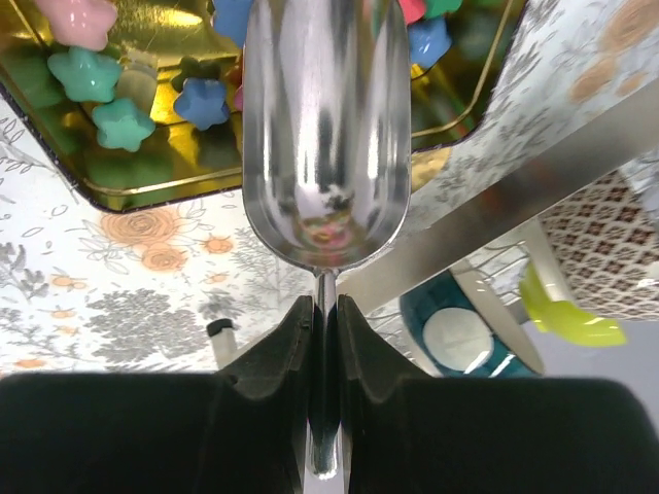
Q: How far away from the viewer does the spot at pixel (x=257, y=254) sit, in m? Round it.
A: Approx. 0.31m.
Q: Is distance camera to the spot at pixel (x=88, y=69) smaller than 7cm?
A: No.
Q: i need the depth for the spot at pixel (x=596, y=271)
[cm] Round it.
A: Approx. 22cm.
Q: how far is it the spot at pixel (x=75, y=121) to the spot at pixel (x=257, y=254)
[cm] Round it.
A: Approx. 17cm.
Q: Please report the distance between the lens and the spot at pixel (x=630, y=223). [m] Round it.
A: Approx. 0.21m.
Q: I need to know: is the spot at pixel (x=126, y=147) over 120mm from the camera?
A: Yes.
